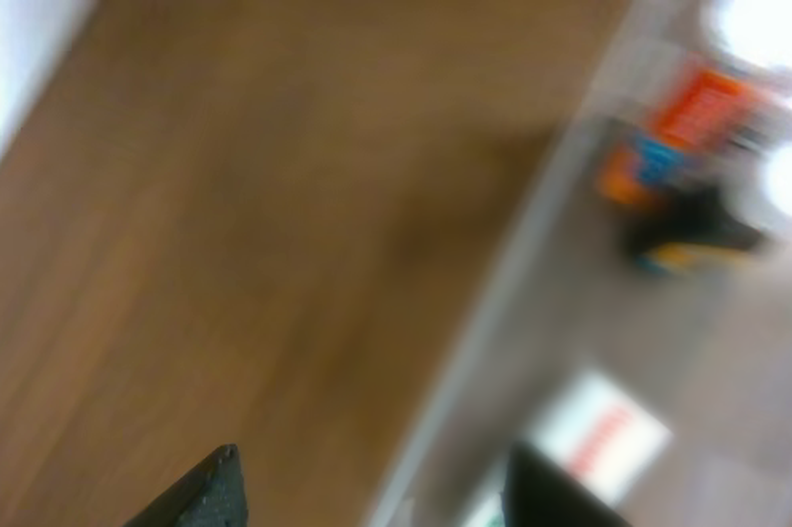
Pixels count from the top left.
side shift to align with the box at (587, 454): 11 centimeters to the right.
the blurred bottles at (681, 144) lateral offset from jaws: 14 centimeters to the right.
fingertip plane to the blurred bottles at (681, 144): 17 centimeters.
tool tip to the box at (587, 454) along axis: 13 centimeters.
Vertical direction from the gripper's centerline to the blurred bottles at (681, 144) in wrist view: Up.
